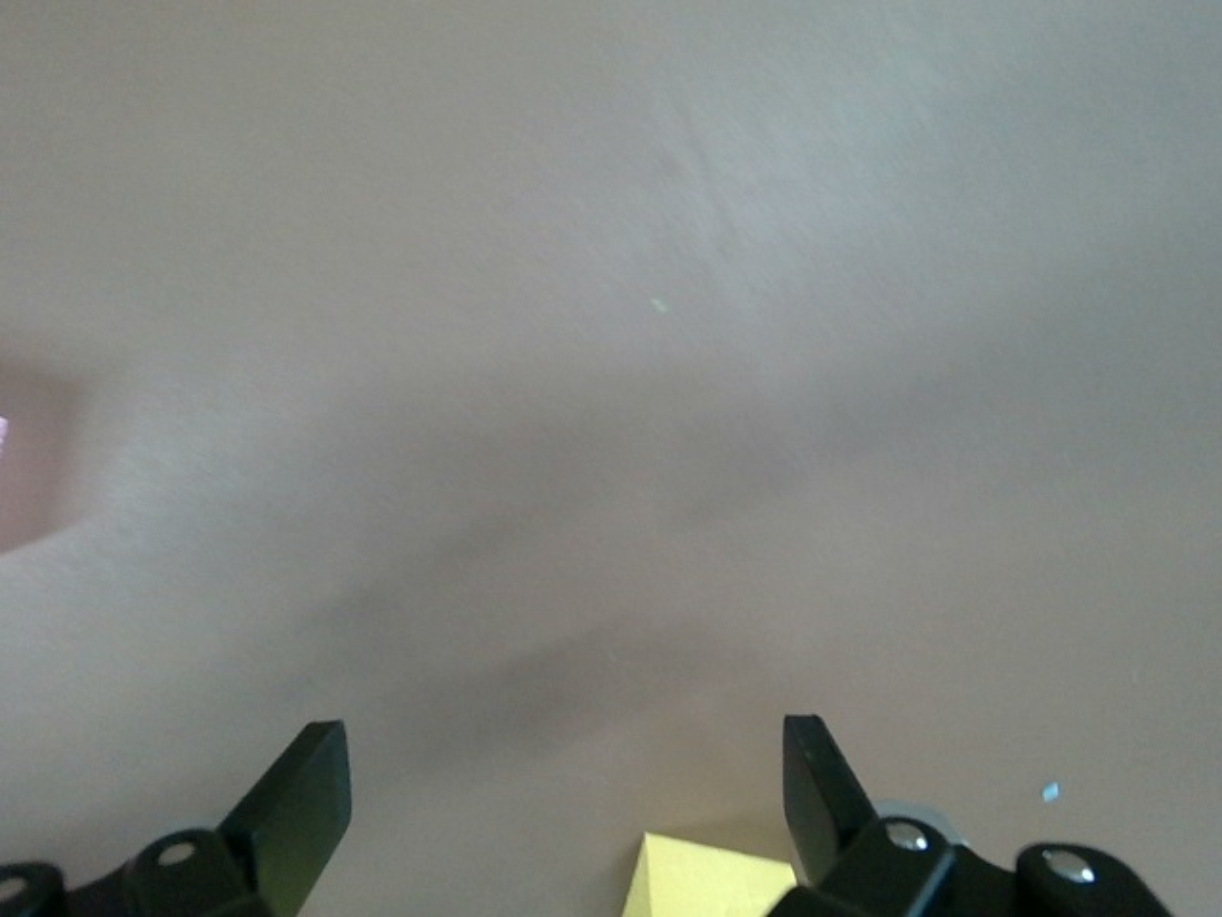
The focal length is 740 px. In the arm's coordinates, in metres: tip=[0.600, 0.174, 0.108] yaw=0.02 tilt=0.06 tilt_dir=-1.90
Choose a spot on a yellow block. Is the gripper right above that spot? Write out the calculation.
Yellow block: at (680, 879)
Going straight down, the gripper lands at: (589, 573)
Offset right in the picture: about 0.034 m
Offset up in the picture: about -0.114 m
Picture right, in the arm's axes = (cos(yaw), sin(yaw)) = (cos(0.02), sin(0.02)) = (1.000, 0.020)
Picture up, in the arm's axes = (-sin(yaw), cos(yaw)) = (-0.020, 1.000)
Move = offset right * picture right + offset up * picture up = 0.034 * (1.000, 0.020) + (-0.114) * (-0.020, 1.000) = (0.036, -0.113) m
Goal = tip + move = (0.600, 0.174) + (0.036, -0.113) = (0.636, 0.061) m
Distance to move = sqrt(0.036^2 + (-0.113)^2) = 0.119 m
Lined up (within 0.02 m)? 0.119 >= 0.02, so no
